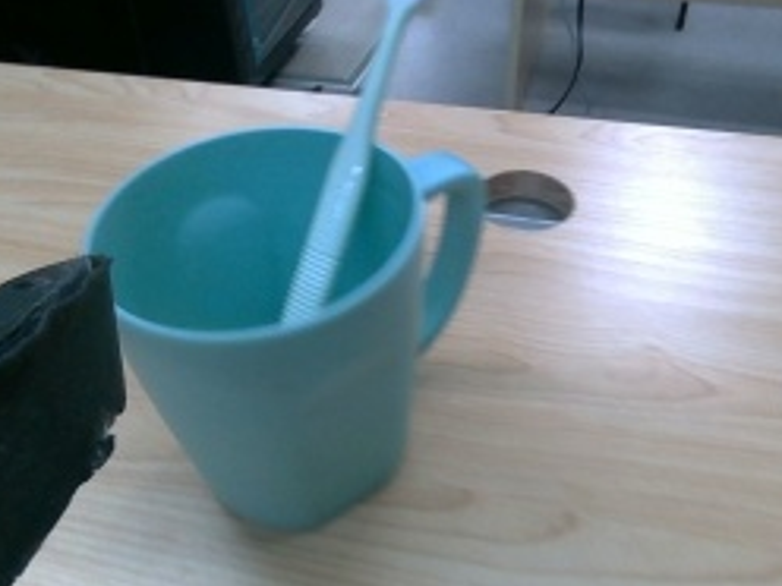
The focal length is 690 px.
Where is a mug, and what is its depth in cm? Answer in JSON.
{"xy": [282, 395], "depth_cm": 16.0}
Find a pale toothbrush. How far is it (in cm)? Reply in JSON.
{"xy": [304, 294], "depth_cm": 18.7}
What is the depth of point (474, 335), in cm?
27.4
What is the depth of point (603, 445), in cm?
23.4
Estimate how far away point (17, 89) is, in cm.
45.6
